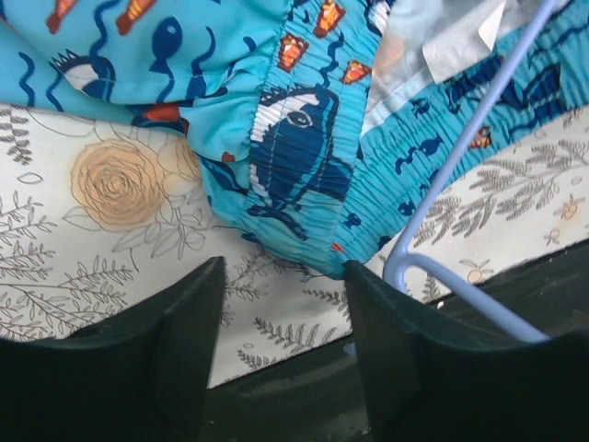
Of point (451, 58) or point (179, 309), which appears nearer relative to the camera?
point (179, 309)

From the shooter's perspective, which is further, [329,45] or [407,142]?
[407,142]

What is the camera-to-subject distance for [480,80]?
159 mm

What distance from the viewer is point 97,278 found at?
0.549 feet

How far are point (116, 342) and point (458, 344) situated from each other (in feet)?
0.204

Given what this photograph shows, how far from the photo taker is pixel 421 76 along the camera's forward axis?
163 mm

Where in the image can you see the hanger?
(465, 147)

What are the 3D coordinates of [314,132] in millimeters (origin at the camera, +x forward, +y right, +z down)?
(130, 10, -33)

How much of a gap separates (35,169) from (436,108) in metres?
0.178

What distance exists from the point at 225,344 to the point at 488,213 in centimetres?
15.5

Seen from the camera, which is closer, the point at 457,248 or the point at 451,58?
the point at 451,58

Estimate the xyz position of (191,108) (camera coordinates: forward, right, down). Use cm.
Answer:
(13.4, -3.5, -4.3)

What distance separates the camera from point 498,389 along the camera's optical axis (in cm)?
4.7

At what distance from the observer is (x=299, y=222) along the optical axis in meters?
0.140

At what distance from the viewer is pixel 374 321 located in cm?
10.2

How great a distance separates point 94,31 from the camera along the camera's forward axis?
12.0 cm

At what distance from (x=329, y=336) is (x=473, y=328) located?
0.398 ft

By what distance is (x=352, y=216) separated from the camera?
163 millimetres
